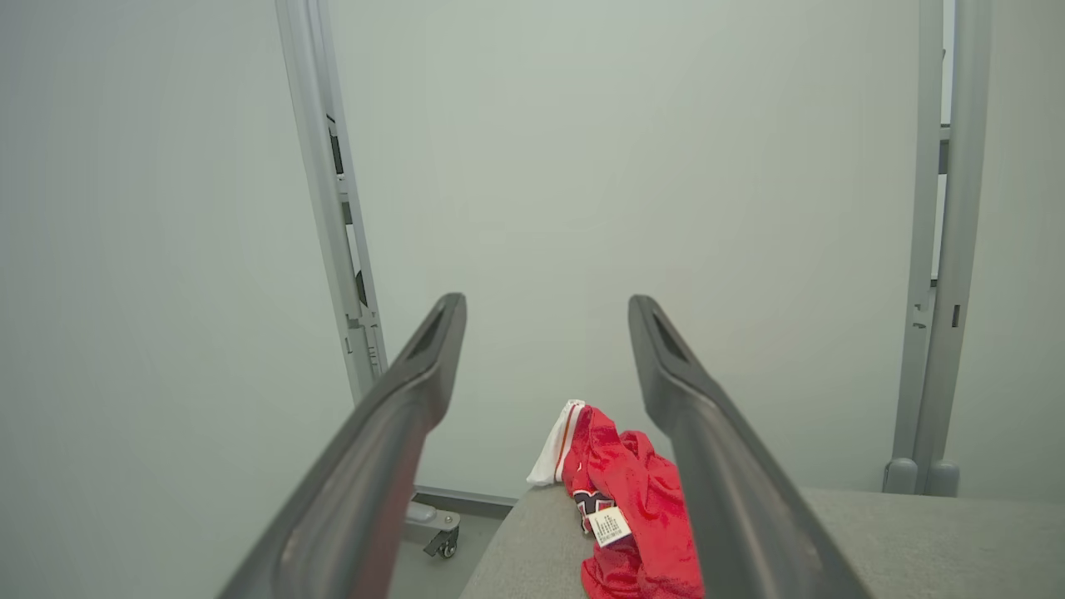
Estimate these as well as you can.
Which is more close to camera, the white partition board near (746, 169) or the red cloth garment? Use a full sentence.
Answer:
Measured from the camera, the closer of the white partition board near (746, 169) and the red cloth garment is the red cloth garment.
